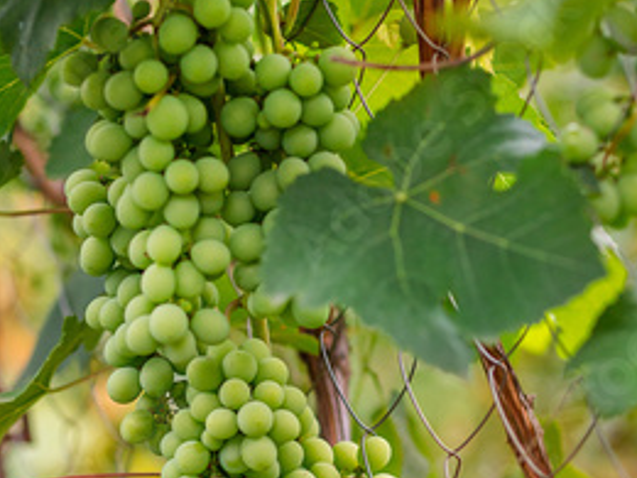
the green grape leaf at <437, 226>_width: 92 millimetres.
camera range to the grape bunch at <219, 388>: 517 millimetres.
